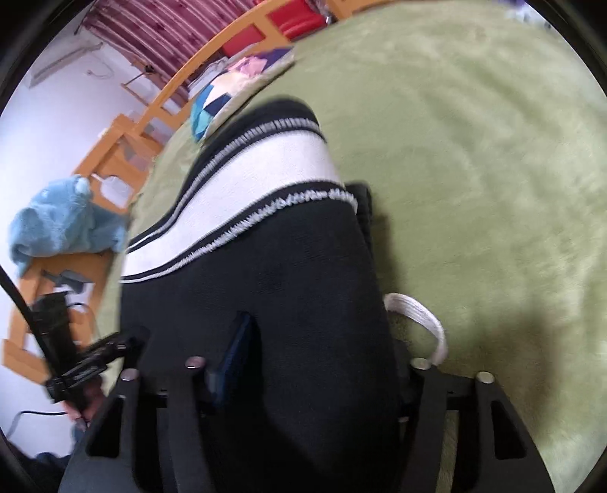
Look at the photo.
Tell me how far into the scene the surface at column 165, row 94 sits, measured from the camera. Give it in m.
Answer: 0.722 m
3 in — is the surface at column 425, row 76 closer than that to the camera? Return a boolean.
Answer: false
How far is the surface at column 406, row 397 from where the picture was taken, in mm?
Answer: 65 mm
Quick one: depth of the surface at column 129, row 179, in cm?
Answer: 86.4 cm
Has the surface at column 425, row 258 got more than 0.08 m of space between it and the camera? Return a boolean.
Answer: true
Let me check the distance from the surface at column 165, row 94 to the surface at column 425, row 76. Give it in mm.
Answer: 1093 mm
